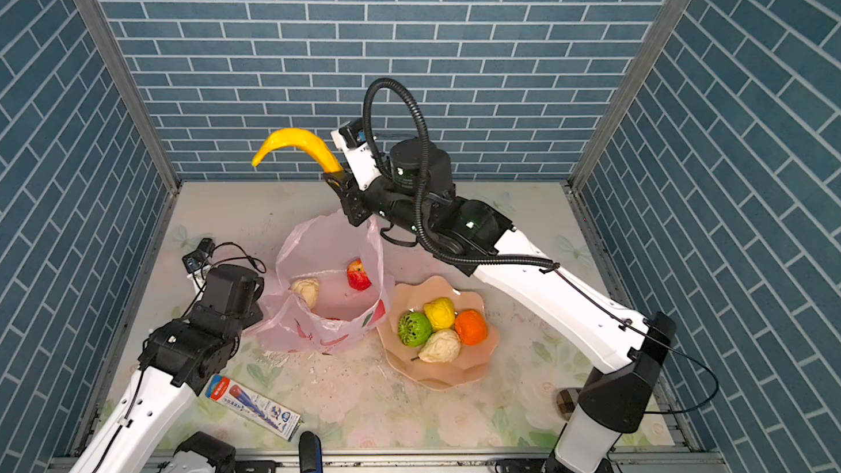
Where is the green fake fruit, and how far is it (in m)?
(415, 330), 0.869 m
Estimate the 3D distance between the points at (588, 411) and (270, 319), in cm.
48.3
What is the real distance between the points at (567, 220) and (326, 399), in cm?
80.2
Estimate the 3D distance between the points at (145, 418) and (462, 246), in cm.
39.5
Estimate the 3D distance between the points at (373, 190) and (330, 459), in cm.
53.1
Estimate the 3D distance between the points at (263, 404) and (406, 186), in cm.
56.9
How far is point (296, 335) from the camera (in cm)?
85.2
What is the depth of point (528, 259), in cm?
48.7
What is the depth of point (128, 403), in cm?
45.9
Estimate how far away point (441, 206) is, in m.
0.517
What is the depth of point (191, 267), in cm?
63.7
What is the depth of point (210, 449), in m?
0.662
